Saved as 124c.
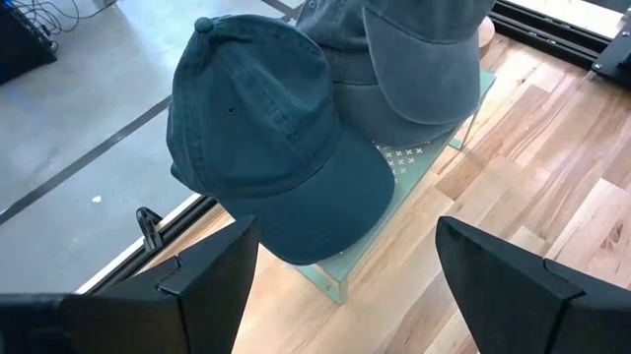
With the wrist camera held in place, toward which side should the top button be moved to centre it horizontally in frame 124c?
Right
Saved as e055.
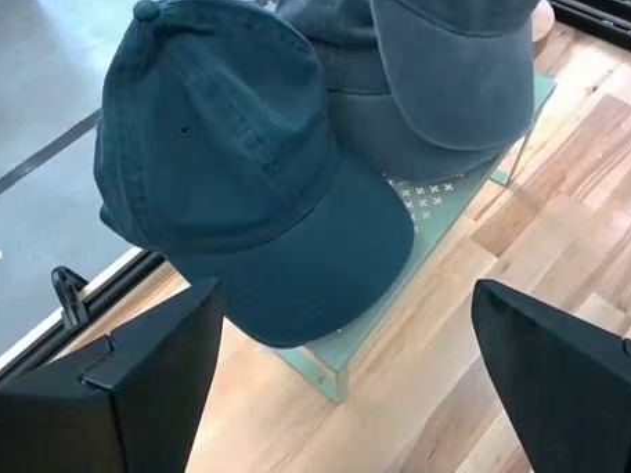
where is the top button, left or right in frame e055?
Left
